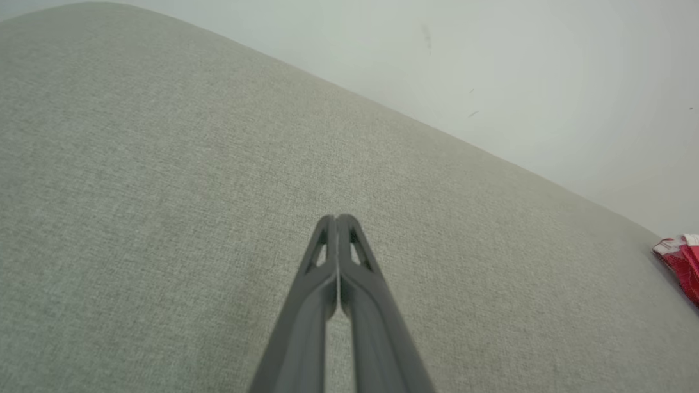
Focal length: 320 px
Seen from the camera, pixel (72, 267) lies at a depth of 130 mm.
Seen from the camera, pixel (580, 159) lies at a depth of 682 mm.
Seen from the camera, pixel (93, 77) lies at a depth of 216 mm.
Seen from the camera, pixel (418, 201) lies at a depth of 264 mm.
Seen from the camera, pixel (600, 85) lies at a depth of 577 mm.
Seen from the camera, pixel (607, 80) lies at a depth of 571 mm.
